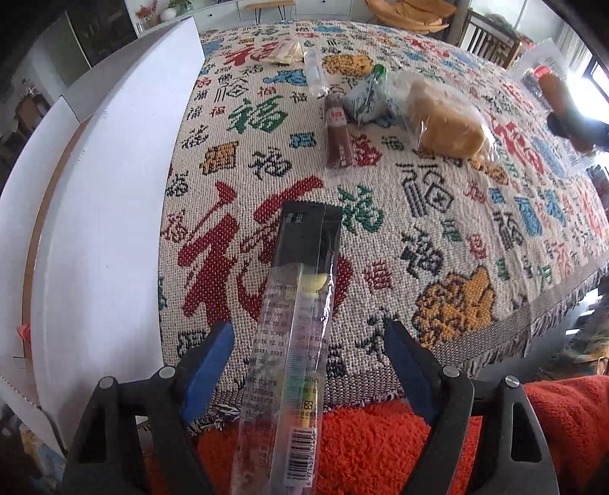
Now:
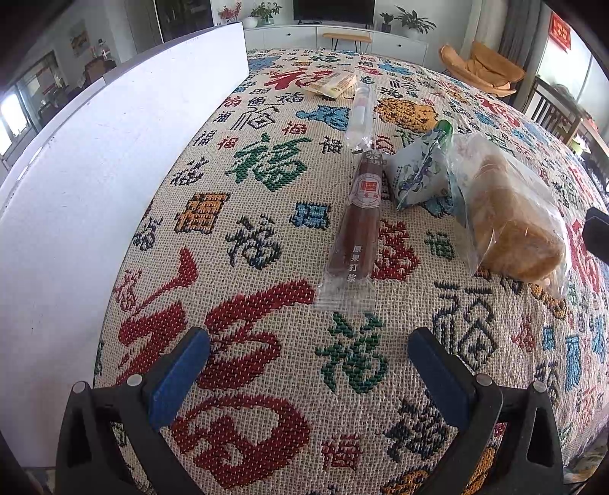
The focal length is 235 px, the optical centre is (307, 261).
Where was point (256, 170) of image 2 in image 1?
[251, 123]
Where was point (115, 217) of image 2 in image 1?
[152, 175]
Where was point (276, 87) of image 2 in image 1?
[235, 64]
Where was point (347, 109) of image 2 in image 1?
[301, 70]
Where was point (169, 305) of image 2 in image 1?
[220, 219]
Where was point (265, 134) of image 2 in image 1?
[245, 99]
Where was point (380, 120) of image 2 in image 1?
[328, 73]
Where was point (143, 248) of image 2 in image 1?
[179, 194]
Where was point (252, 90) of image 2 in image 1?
[215, 71]
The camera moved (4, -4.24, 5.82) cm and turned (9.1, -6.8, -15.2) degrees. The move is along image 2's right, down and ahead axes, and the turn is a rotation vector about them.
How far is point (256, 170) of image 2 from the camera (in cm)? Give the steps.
Match in image 1: (251, 123)
Lens distortion: too large to triangulate
Depth ≈ 16.1 cm
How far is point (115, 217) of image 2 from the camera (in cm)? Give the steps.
Match in image 1: (152, 175)
Lens distortion: too large to triangulate
Depth ≈ 11.4 cm
